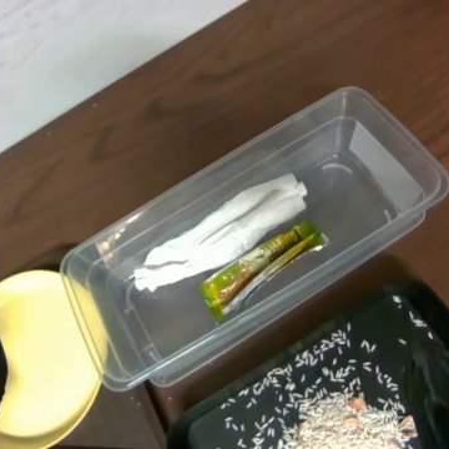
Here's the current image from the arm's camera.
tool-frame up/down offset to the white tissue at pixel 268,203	down 9 cm
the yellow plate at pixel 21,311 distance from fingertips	43 cm
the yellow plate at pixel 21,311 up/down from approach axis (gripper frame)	down 22 cm
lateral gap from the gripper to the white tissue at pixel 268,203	right 7 cm
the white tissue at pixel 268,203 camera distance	42 cm
